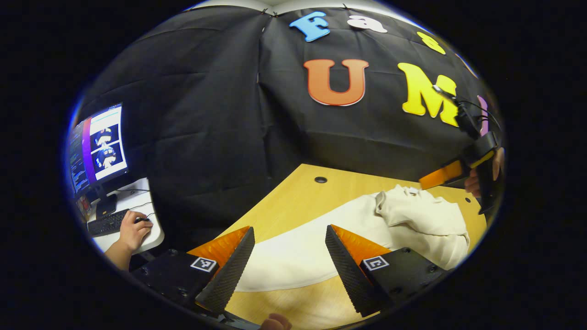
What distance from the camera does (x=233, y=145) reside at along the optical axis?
73.0cm

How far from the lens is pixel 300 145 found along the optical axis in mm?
777

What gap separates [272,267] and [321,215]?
0.724 ft

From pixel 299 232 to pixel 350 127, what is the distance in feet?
1.796

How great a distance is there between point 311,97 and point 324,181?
0.463 meters

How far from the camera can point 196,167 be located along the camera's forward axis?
636mm

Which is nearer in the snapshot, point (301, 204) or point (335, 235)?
point (335, 235)

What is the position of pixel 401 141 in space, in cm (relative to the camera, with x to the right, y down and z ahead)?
(48.3, -13.3, 51.1)

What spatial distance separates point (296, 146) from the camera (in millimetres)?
794

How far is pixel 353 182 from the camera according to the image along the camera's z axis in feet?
1.907

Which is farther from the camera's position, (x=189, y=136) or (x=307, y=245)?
(x=189, y=136)

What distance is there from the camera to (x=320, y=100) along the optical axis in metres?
0.632

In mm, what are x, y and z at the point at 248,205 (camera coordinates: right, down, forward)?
(-285, 276, 896)

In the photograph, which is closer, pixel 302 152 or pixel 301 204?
pixel 301 204

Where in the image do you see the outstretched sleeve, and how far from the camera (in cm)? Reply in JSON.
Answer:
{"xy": [293, 256], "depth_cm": 24.4}

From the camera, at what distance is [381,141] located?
563 mm

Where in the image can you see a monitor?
[96,148]

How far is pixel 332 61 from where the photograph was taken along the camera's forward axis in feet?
1.708

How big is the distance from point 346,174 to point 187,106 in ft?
2.795
